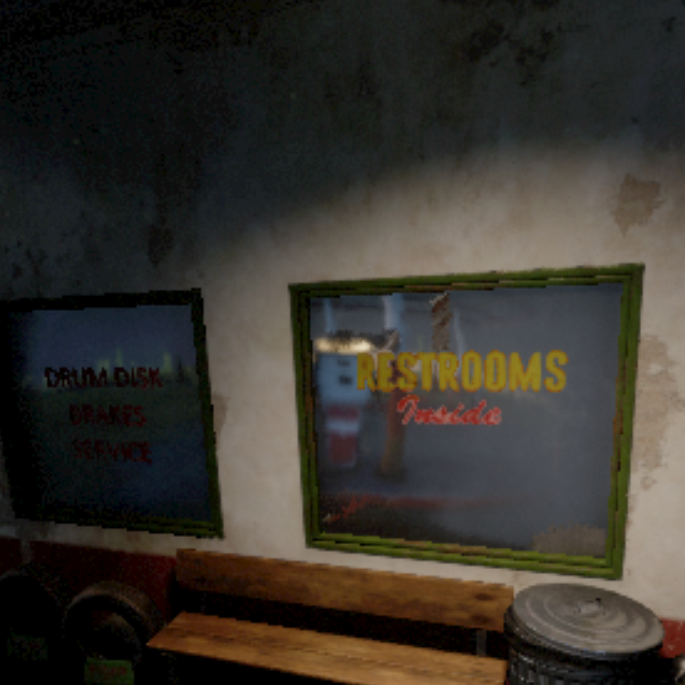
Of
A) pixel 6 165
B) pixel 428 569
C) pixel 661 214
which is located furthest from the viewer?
pixel 6 165

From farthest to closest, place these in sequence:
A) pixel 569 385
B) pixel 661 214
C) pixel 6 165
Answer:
pixel 6 165, pixel 569 385, pixel 661 214

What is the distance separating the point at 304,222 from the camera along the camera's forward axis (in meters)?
4.48

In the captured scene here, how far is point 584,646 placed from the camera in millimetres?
3600

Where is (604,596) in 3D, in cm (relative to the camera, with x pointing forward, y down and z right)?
(407, 130, 129)

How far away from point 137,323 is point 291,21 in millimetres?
1882

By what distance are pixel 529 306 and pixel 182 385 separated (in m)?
2.08

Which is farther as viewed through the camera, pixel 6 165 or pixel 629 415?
pixel 6 165

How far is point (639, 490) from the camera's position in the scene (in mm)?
4155

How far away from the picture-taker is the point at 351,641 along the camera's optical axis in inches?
178

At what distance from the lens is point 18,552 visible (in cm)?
554

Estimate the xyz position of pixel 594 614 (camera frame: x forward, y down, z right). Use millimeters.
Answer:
(3852, 1314, 1183)

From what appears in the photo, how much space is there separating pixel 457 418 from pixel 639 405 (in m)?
0.87

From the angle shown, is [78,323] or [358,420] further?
[78,323]

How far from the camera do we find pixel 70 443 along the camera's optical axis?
17.3ft

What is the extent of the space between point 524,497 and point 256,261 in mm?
1957

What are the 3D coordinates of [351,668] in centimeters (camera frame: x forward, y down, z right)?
(422, 181, 5)

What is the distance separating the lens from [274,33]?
4.38 m

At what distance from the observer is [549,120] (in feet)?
13.3

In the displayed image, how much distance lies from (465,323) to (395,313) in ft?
1.21

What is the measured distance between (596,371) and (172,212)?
96.9 inches

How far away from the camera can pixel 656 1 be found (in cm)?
388

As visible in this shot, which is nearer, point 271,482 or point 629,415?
point 629,415
